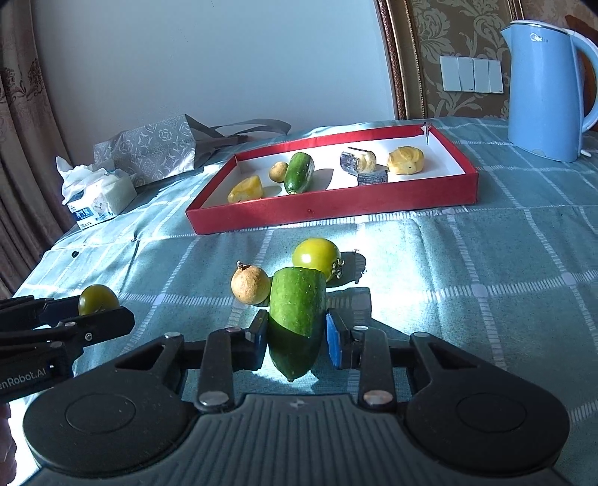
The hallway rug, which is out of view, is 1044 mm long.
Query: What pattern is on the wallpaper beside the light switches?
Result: The wallpaper has a leafy floral pattern.
Query: Range to the light green tomato at (316, 256) (cm)?
Result: 19.5 centimetres
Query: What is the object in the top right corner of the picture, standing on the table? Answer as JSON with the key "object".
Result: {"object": "kettle"}
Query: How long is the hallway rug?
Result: The hallway rug is 1044 mm long.
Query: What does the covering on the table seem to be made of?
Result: Woven fabric
Query: Guess how far the green cucumber at (297, 310) is from the lens. Measure in cm.
Result: 12.5 centimetres
Query: How far do you reckon the light green tomato at (316, 256) is from the green cucumber at (297, 310) (cm)?
Result: 7.5 centimetres
